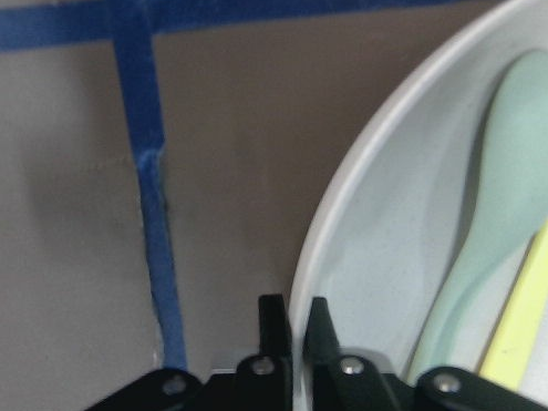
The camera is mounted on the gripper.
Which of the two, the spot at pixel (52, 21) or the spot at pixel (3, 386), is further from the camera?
The spot at pixel (3, 386)
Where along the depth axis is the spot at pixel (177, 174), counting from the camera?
About 0.156m
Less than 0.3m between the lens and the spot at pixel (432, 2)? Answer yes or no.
Yes
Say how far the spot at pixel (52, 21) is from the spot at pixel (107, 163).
About 0.040m
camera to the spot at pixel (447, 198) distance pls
About 0.168m
